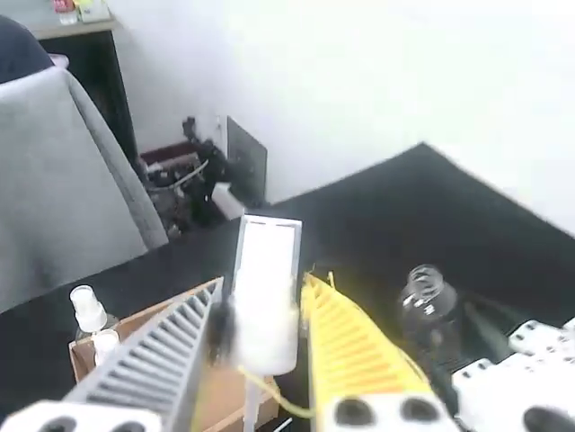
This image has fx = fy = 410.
Depth reading at point (490, 26)? Answer in inches. -> about 27.7 inches
How far does point (490, 26) sit from point (206, 202)? Answer in inches. -> about 50.9 inches
Which object has the greater depth, point (206, 202) or point (286, 259)? -> point (206, 202)
Guess how far point (320, 301) is from the lens. Answer in inches. -> about 4.7 inches
Estimate how far from the lens point (277, 113) is. Answer in inches. -> about 53.0 inches
Compare point (397, 411) with point (426, 112): which one is closer to the camera? -> point (397, 411)
